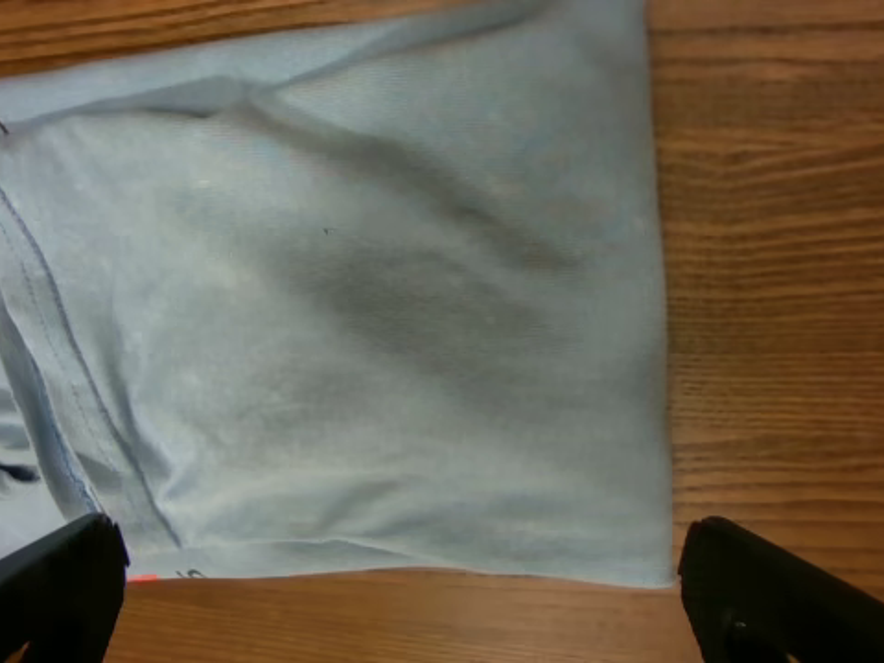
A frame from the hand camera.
Determine the axial distance between the fingertips and the grey garment at pixel (323, 288). Use a full sentence.

In the gripper's forward direction, the gap from the tips to the grey garment at pixel (323, 288) measures 114 millimeters.

How far to the side of the end effector does the grey garment at pixel (323, 288) lie? Use a full sentence.

Centering the tool tip on the grey garment at pixel (323, 288) calls for a sideways translation of 27 millimeters to the left.

in gripper frame, up/down to the grey garment at pixel (323, 288)? Use a full sentence.

Viewed through the wrist-mounted camera, the grey garment at pixel (323, 288) is displaced vertically from the gripper's boresight by 1 millimeter up.

